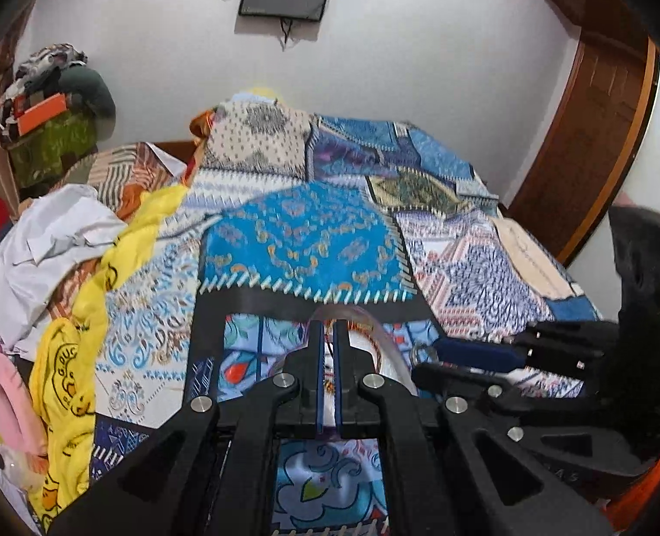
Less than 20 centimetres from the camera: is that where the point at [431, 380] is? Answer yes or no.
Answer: yes
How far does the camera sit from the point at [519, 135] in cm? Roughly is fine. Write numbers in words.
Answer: one hundred forty-nine centimetres
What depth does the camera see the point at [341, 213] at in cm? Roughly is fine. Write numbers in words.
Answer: thirty-four centimetres
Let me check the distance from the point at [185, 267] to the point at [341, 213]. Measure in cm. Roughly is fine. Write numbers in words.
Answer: twenty-one centimetres
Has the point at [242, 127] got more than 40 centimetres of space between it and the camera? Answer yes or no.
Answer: yes
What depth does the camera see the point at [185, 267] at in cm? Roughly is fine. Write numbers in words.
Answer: twenty-two centimetres
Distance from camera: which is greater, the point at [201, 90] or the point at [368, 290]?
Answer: the point at [201, 90]
